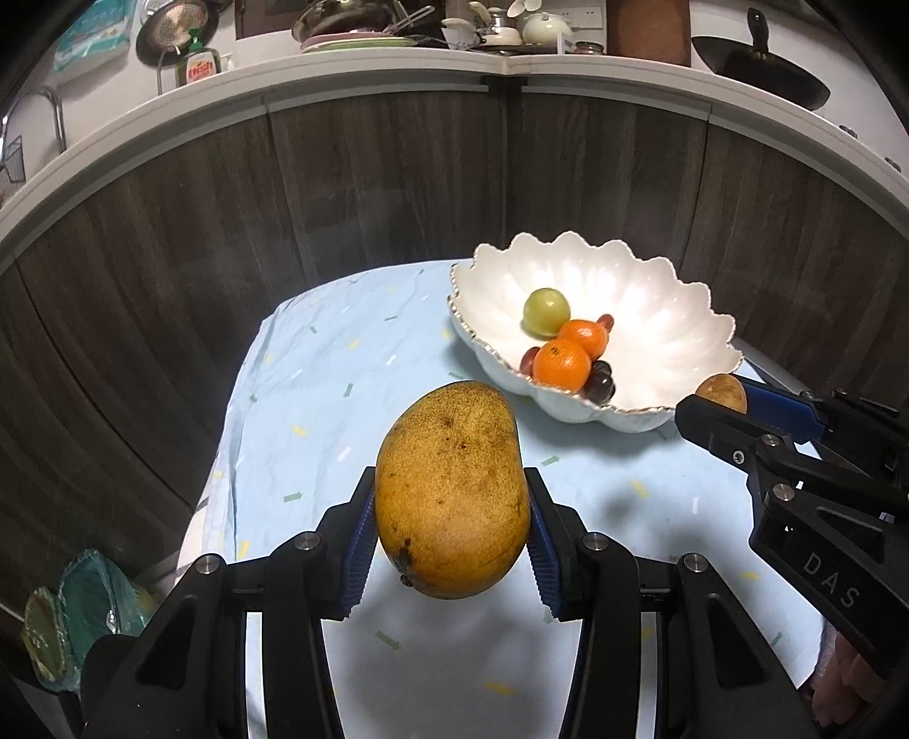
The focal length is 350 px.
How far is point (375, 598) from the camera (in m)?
0.179
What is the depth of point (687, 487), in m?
0.216
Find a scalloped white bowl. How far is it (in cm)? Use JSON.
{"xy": [667, 340], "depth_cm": 32.2}
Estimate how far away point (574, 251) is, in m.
0.384
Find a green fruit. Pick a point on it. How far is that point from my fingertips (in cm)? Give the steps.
Where the fingertips would meet: pixel (450, 477), depth ≈ 13.1 cm
Green fruit: pixel (547, 308), depth ≈ 31.3 cm
Ahead = object depth - fingertip depth = 31.3 - 13.1 = 18.2 cm
Right of the fingertips ≈ 9.1 cm
Down from the fingertips ≈ -10.7 cm
Total distance = √(ahead² + right² + down²) = √(18.2² + 9.1² + (-10.7)²) = 23.0 cm
